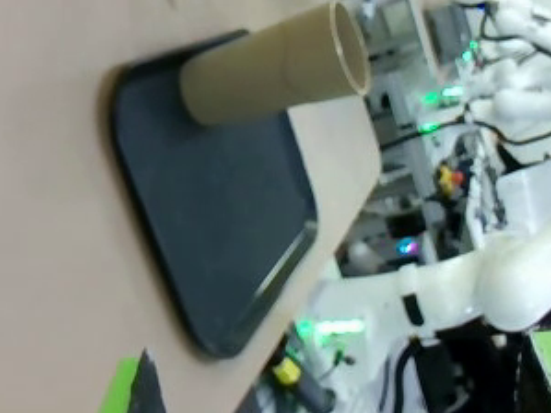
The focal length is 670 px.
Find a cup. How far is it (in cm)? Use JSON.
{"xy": [306, 59], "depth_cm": 55.6}
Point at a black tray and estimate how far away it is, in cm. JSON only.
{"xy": [222, 194], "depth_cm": 63.6}
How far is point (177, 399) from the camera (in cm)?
48.6
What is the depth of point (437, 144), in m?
2.497
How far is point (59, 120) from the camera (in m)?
0.451
